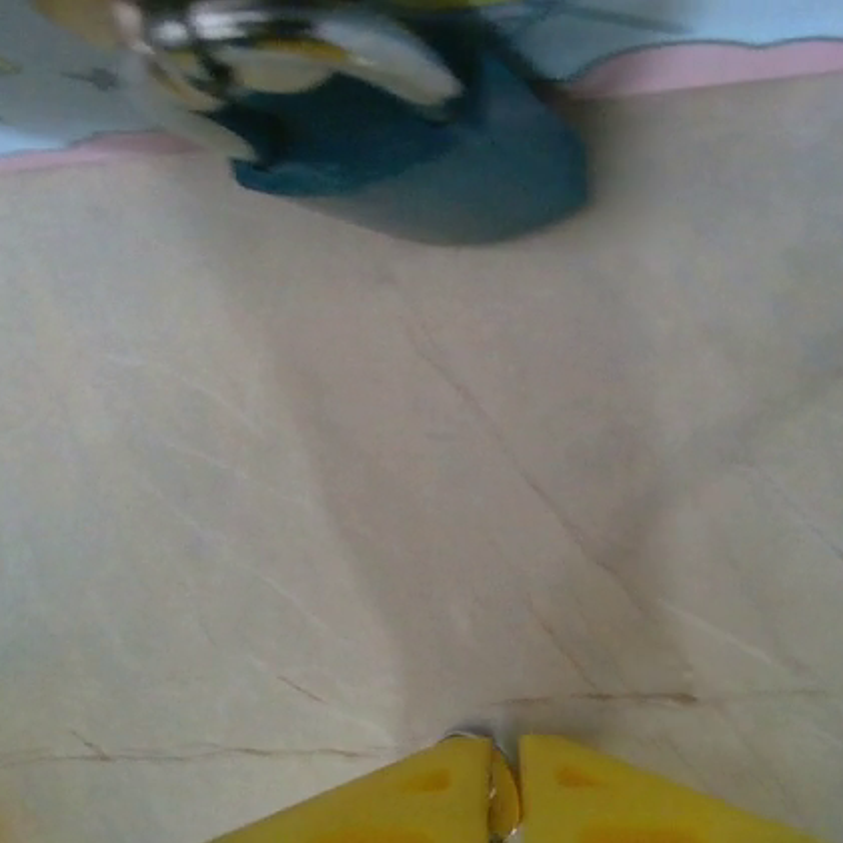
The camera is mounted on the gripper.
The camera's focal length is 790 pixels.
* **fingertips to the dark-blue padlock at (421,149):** 6.9cm
